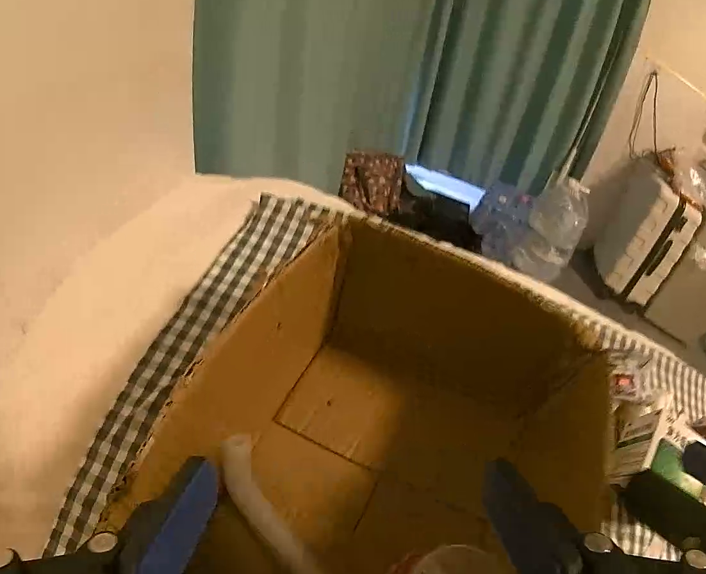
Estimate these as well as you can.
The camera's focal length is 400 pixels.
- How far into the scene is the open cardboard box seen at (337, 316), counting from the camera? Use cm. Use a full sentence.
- The open cardboard box seen at (337, 316) has a depth from the camera of 33.1 cm.
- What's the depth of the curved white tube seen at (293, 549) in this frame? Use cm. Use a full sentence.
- From the lens, the curved white tube seen at (293, 549) is about 21.8 cm away.
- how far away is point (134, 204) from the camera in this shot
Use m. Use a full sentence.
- Point (134, 204) appears at a camera distance of 0.423 m.
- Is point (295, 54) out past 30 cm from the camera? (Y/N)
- Y.
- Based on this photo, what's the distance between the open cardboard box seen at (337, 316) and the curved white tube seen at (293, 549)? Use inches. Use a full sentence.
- From the open cardboard box seen at (337, 316) to the curved white tube seen at (293, 549) it is 7.4 in.
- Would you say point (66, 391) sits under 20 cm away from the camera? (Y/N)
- N.
